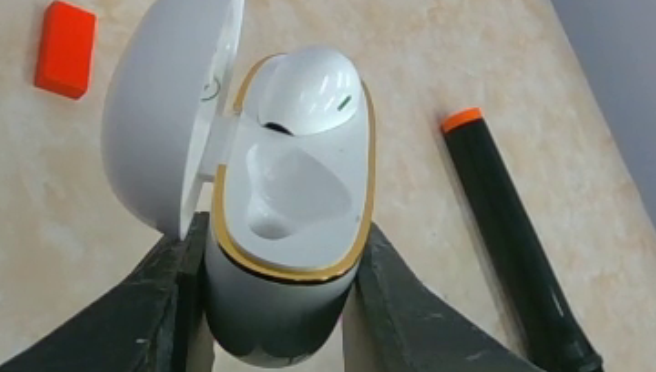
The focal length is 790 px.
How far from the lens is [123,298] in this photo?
0.101 meters

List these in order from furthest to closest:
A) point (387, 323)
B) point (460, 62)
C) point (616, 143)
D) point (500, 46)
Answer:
point (616, 143) → point (500, 46) → point (460, 62) → point (387, 323)

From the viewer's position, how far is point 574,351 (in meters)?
0.594

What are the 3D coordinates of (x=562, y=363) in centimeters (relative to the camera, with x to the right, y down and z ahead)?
(17.0, 12.9, 59.4)

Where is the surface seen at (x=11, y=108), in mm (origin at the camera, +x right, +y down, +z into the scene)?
(-163, -40, 393)

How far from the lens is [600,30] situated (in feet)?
2.972

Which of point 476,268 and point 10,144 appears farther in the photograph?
point 476,268

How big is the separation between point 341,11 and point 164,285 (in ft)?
1.734

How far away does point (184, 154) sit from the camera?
0.339 ft

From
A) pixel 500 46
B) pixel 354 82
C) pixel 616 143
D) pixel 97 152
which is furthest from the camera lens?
pixel 616 143

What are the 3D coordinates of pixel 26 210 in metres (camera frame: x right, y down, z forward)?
(-0.150, 0.012, 0.382)

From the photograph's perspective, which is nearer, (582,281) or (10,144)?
(10,144)

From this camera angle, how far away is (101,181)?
1.365 feet

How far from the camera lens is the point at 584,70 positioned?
3.042 ft

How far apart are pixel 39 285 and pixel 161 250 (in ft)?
0.920

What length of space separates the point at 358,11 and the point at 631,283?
15.08 inches

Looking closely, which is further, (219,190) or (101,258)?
(101,258)

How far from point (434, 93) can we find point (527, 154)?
124 millimetres

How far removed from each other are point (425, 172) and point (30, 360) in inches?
21.41

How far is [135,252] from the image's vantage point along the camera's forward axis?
1.369 ft

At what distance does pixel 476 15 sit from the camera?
754 millimetres

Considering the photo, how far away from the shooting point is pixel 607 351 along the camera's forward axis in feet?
2.318
